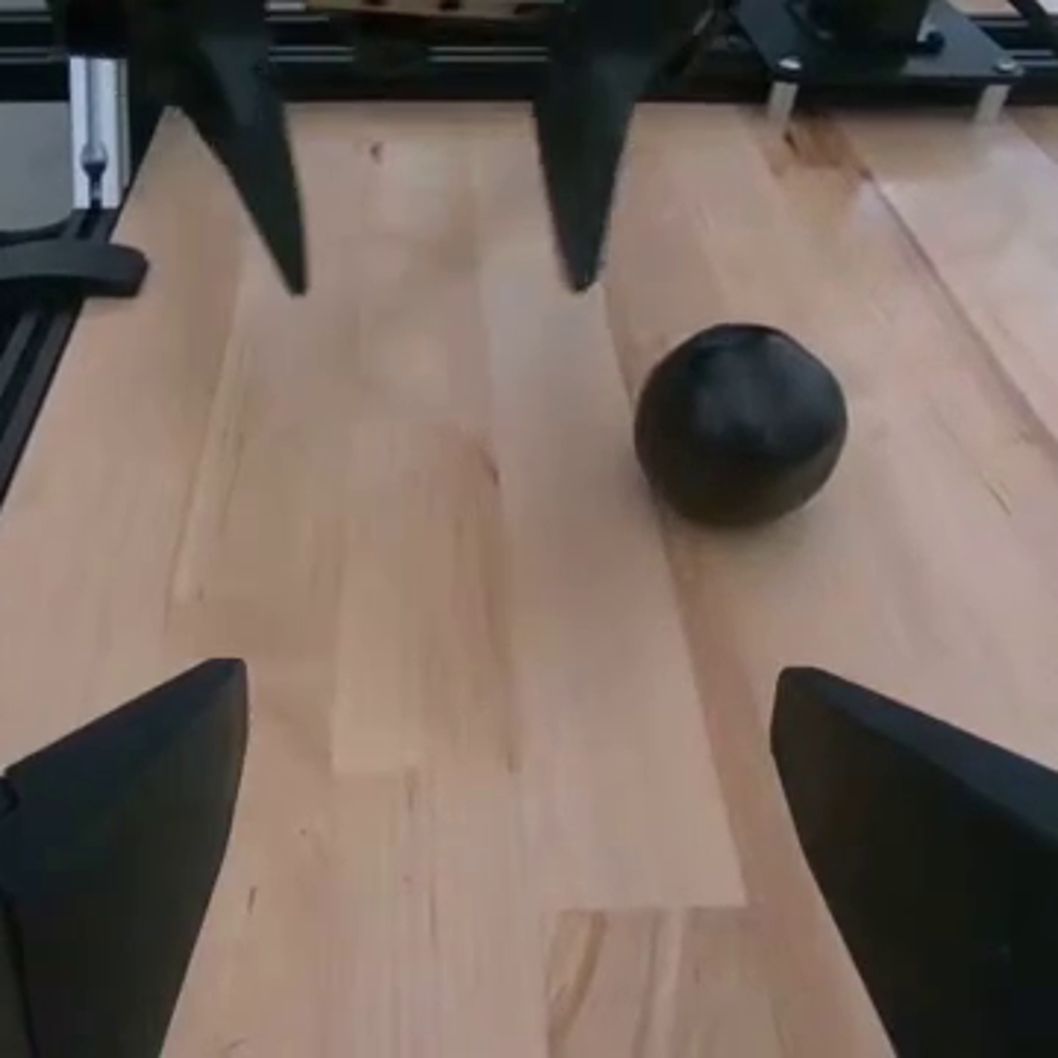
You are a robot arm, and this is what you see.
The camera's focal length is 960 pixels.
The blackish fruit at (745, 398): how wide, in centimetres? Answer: 5.6 cm
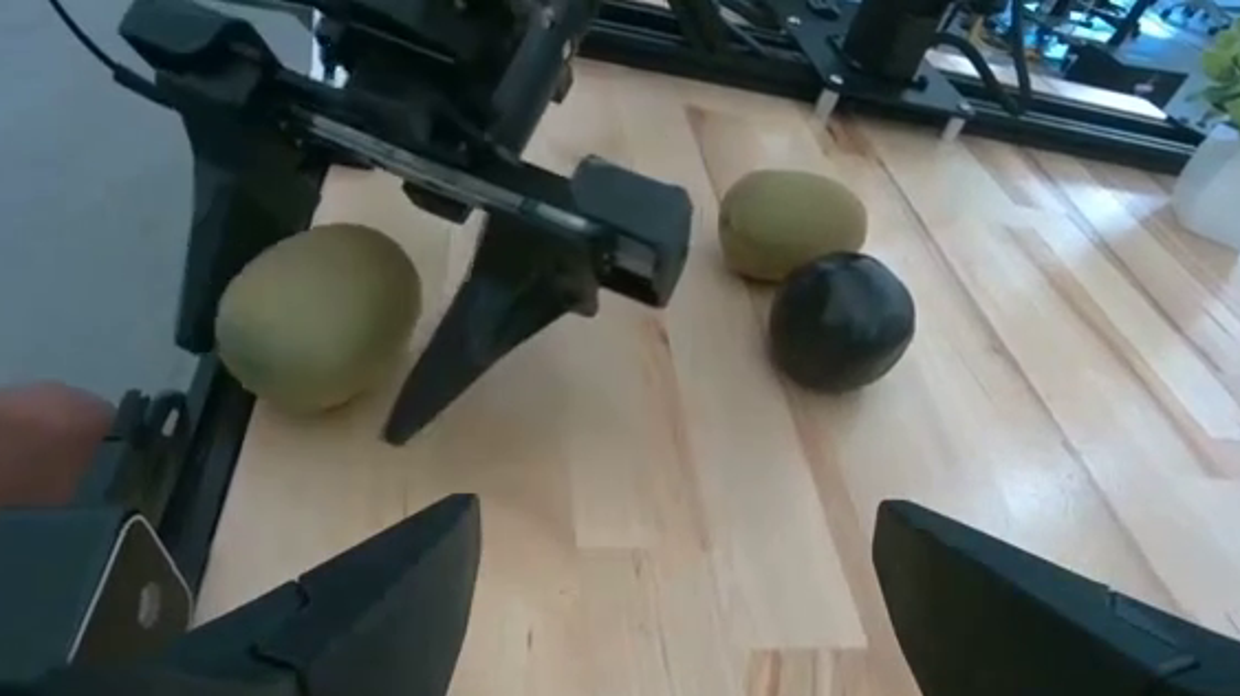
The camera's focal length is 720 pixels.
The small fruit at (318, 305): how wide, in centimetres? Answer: 6.2 cm
